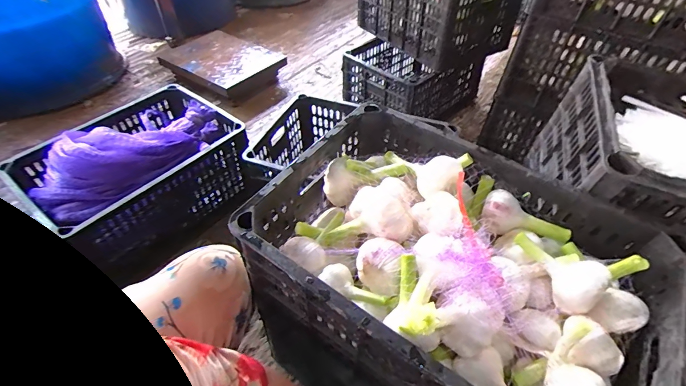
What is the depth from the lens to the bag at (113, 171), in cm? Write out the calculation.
Opposite edges: (37, 205), (206, 106)
Real size parallel to the image plane ≈ 43.7 cm
Apparent size = √((206 - 37)² + (205 - 106)²) = 196 px
Focal length ≈ 360 px
Distance = focal length · real size / apparent size = 360 · 43.7 / 196 = 80.3 cm
